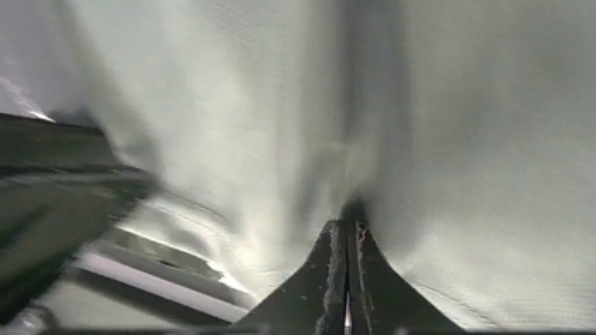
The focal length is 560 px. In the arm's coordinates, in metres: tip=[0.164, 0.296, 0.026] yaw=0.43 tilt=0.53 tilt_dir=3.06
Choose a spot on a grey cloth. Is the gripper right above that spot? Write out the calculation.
Grey cloth: at (511, 31)
Spot straight below the gripper: (370, 204)
Error right in the image ≈ 0.032 m
Error up in the image ≈ 0.057 m
Image right, in the arm's axes = (cos(yaw), sin(yaw)) = (cos(0.43), sin(0.43)) = (0.909, 0.417)
Image up, in the arm's axes = (-sin(yaw), cos(yaw)) = (-0.417, 0.909)
Move = error right · image right + error up · image up = 0.032 · (0.909, 0.417) + 0.057 · (-0.417, 0.909) = (0.005, 0.065) m
Goal = tip + move = (0.164, 0.296) + (0.005, 0.065) = (0.169, 0.361) m
Distance to move = √(0.005² + 0.065²) = 0.065 m
Lined up (within 0.02 m)? 0.065 ≥ 0.02, so no
